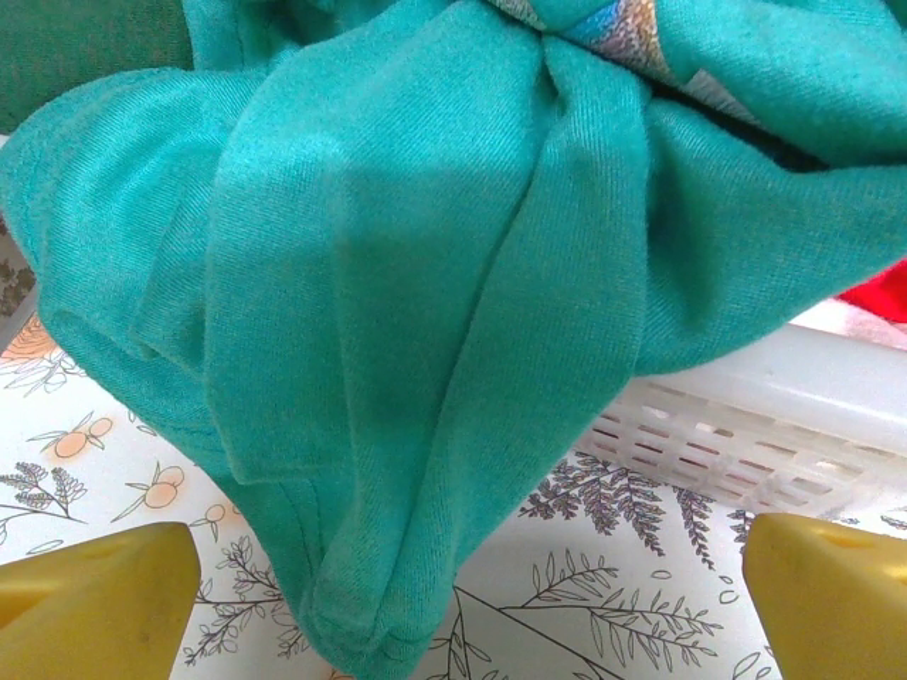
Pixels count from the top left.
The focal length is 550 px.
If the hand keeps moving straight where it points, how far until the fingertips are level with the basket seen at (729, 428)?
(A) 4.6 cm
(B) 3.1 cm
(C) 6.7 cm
B
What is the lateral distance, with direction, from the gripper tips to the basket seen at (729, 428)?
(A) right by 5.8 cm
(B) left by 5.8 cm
A
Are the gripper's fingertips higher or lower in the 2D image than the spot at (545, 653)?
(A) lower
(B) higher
B
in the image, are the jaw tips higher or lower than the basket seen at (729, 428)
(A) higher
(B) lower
B
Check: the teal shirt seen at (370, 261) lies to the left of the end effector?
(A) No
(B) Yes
B
